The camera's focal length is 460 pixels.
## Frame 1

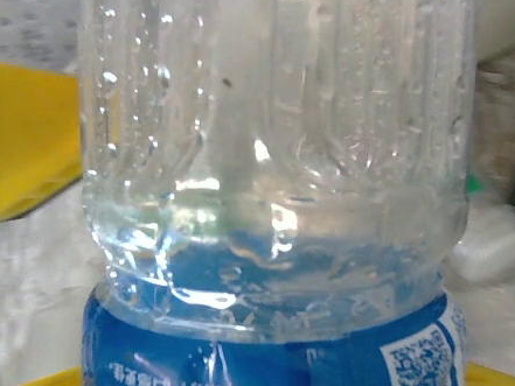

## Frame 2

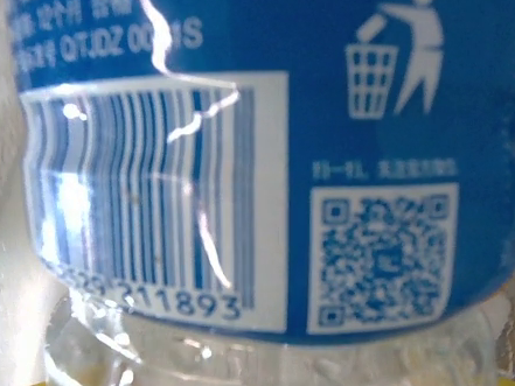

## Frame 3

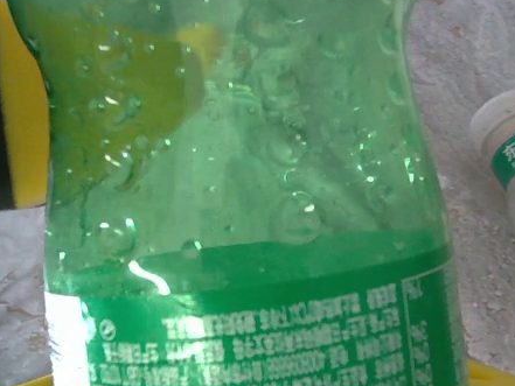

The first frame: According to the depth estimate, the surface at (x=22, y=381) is 15.2 inches from the camera.
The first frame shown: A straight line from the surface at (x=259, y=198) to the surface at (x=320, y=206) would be 0.3 inches long.
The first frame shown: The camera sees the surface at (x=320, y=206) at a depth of 2.5 inches.
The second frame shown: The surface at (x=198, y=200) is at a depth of 2.4 inches.
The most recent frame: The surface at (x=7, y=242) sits 17.8 inches from the camera.
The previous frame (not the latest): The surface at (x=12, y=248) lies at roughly 7.2 inches from the camera.
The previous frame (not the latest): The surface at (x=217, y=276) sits 2.4 inches from the camera.
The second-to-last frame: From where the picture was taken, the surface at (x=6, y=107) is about 10.5 inches away.
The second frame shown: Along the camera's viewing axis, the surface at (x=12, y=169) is 10.1 inches out.
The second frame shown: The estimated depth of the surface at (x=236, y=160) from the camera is 2.4 inches.
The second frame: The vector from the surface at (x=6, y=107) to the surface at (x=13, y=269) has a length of 5.0 inches.
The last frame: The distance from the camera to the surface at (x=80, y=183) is 2.0 inches.
